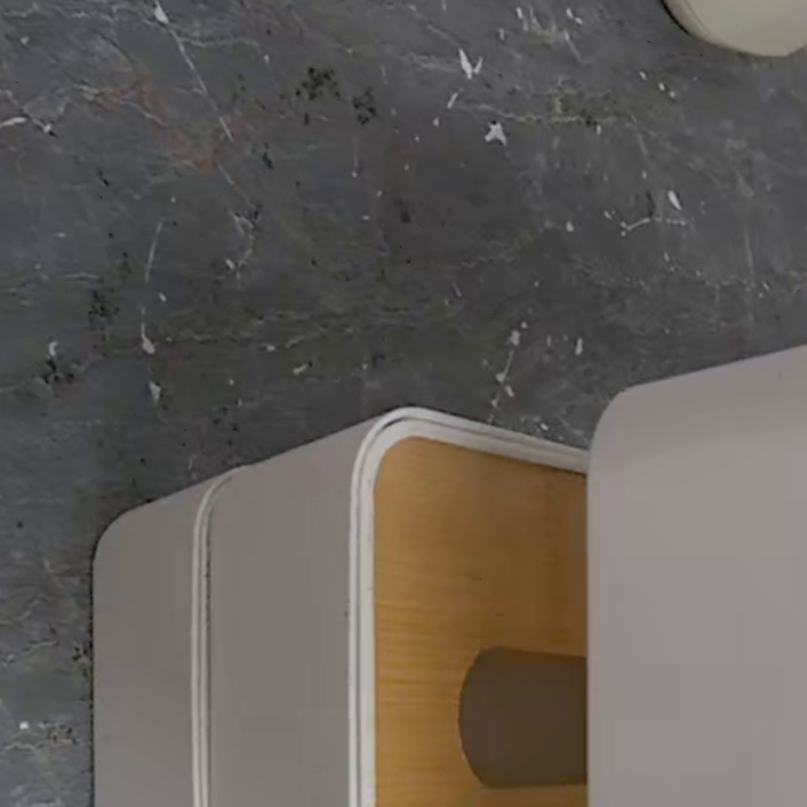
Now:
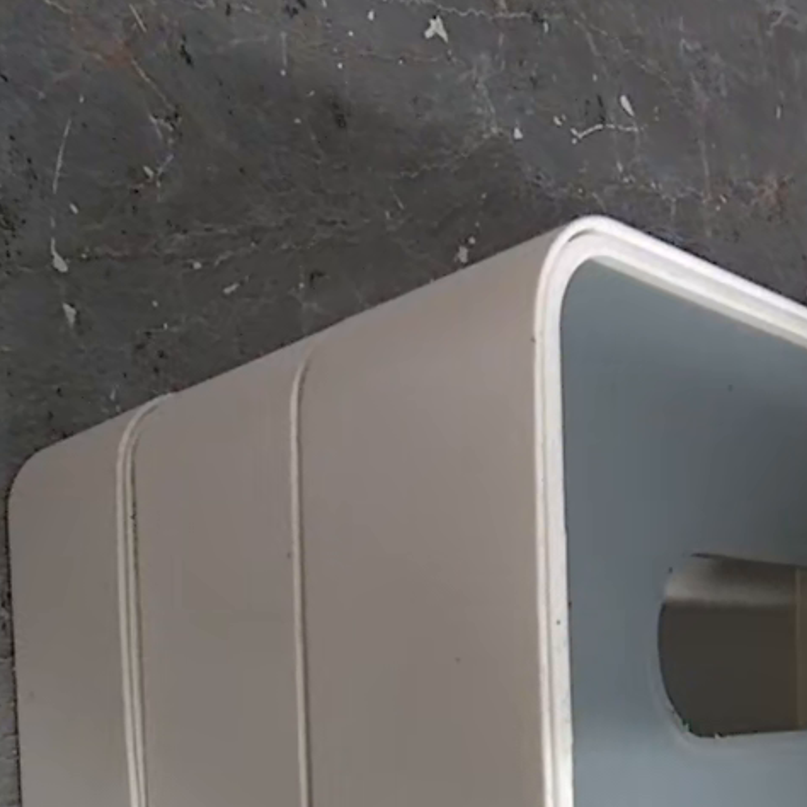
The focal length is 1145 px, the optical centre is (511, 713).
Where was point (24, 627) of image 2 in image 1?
[104, 673]
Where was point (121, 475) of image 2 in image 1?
[198, 539]
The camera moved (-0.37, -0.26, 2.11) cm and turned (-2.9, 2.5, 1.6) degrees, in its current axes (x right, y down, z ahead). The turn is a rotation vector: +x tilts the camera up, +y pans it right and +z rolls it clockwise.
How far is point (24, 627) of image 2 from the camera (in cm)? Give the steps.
Match in image 1: (104, 673)
Lens distortion: small
Corrected for the turn = (104, 673) rotated by (2.9, -2.5, -1.6) degrees = (44, 626)
Disparity in x = 44 - 24 = 20 px
Pixels from centre = 44 - 511 = -467 px
Depth = (focal length · move right - pixels from centre · move ahead) / disparity = (1145 · (-0.37) - (-467) · 2.11) / 20 = (-423.65 - (-985.37)) / 20 = 561.72 / 20 = 28.1 cm
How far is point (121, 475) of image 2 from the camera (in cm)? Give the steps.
Match in image 1: (198, 539)
Lens distortion: small, but non-square pixels can throw off triangulation
Depth ≈ 24.4 cm
